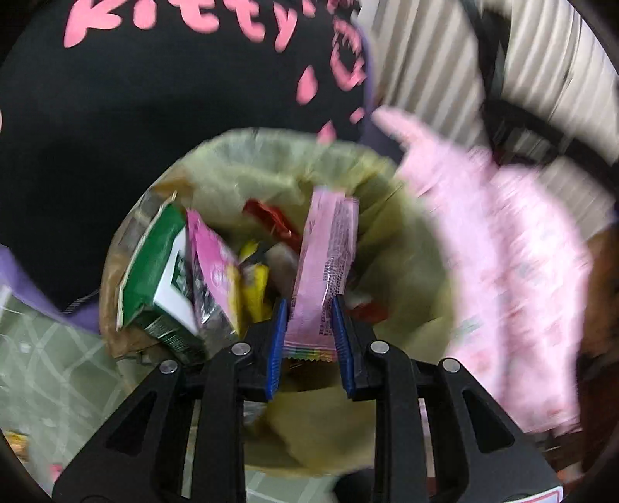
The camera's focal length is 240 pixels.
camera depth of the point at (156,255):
9.9 cm
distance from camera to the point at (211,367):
6.6 cm
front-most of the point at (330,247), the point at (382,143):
the point at (330,247)
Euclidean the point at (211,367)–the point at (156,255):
6.4 cm
